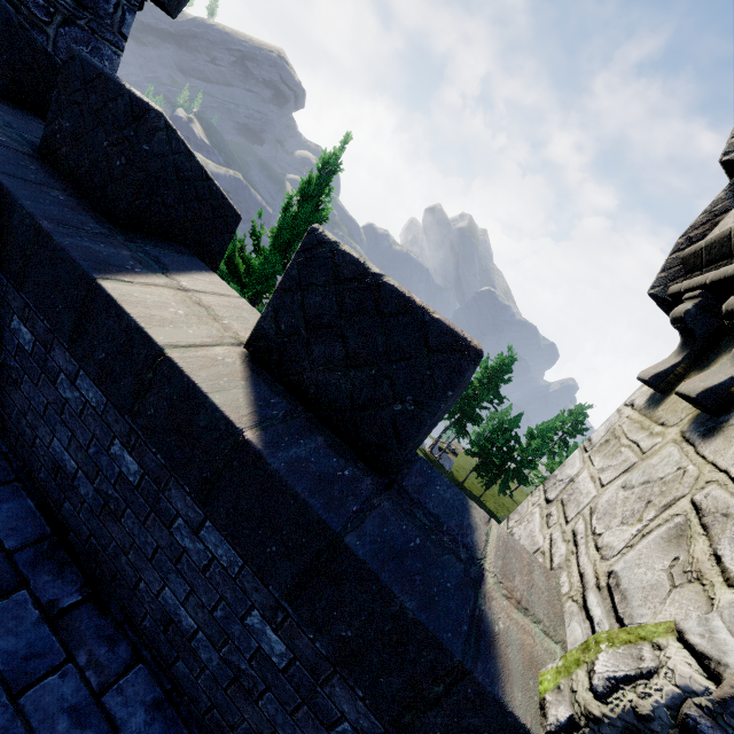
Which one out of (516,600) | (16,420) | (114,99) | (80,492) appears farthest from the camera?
(114,99)

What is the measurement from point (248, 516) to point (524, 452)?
34.1 m

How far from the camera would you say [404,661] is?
159cm

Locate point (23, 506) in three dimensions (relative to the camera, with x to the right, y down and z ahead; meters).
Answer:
(-2.40, 0.98, 2.57)

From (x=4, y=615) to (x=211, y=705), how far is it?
4.21 ft

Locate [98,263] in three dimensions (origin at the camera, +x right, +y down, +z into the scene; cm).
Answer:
(-176, -68, 241)

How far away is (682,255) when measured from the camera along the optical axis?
376 cm

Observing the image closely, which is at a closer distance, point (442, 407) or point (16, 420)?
point (442, 407)

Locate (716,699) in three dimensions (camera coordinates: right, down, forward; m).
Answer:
(1.09, 1.04, 1.15)

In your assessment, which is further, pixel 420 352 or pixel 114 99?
pixel 114 99

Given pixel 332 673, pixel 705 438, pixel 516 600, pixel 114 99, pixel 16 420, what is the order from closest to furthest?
1. pixel 332 673
2. pixel 516 600
3. pixel 705 438
4. pixel 16 420
5. pixel 114 99

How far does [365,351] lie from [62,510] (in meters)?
2.42

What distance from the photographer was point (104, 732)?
76.6 inches

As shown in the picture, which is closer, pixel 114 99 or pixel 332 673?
pixel 332 673

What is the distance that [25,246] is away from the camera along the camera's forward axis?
8.23ft

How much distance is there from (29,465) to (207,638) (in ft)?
6.21

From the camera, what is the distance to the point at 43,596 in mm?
2250

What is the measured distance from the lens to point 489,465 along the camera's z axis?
32688mm

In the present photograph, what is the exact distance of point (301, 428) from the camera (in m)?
2.18

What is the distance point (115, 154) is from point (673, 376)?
16.5 feet

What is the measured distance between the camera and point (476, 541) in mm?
2268

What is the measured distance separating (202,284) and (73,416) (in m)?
1.34

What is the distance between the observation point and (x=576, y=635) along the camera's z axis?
6.39 ft
